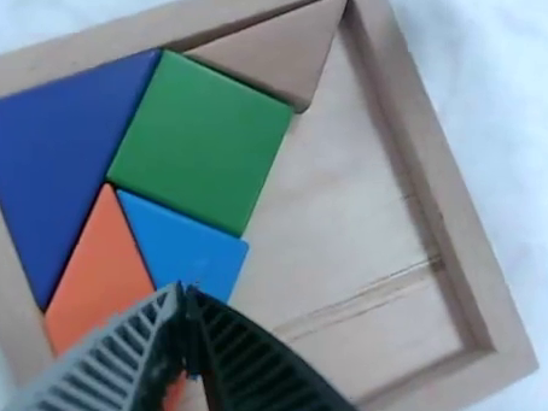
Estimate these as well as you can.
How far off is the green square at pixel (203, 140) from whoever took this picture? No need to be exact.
14 cm

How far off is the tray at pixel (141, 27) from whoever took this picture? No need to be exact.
14 cm

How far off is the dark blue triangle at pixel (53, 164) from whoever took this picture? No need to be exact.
13 cm

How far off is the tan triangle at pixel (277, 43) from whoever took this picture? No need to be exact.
14 cm

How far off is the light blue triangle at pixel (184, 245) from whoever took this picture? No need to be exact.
13 cm

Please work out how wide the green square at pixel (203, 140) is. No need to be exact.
4 cm

